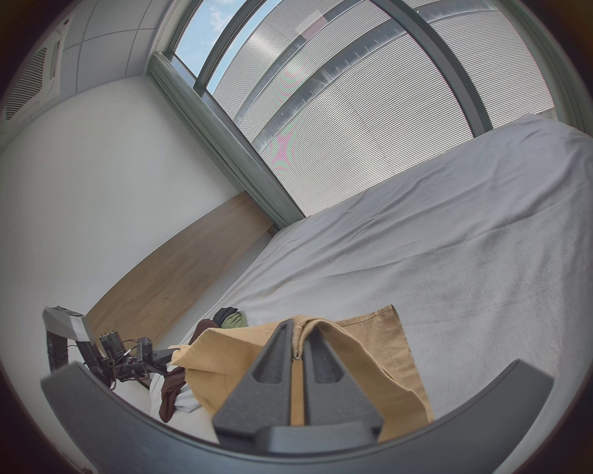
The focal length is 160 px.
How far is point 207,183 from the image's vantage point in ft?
3.873

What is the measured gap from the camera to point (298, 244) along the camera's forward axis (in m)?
0.811

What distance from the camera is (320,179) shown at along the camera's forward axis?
1.126 m

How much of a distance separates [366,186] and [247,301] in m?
0.980

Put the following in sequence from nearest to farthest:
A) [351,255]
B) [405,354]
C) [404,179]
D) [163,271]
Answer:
[405,354] < [351,255] < [404,179] < [163,271]

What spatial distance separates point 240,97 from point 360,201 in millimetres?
1245

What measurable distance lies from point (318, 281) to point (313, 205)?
3.003 feet

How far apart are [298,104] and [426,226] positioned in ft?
3.483

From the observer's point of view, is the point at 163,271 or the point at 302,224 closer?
the point at 163,271

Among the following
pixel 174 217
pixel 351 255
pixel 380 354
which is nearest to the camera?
pixel 380 354

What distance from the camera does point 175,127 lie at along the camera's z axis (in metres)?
1.083

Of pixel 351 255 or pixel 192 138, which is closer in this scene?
pixel 351 255

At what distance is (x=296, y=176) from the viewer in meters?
1.194

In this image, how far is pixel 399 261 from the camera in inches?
11.94

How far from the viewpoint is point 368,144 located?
33.28 inches

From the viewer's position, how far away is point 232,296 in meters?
0.770

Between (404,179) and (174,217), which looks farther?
(174,217)

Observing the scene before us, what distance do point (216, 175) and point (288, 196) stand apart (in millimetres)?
665

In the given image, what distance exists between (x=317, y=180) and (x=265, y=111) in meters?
0.658

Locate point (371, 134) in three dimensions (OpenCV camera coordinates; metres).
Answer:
(0.453, -0.617, 0.805)

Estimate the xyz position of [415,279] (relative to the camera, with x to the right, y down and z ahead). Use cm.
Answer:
(21.6, 7.6, 24.2)

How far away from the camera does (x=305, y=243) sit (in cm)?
76.6

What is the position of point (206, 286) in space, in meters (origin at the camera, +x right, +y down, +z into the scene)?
(-0.557, 0.303, 0.894)
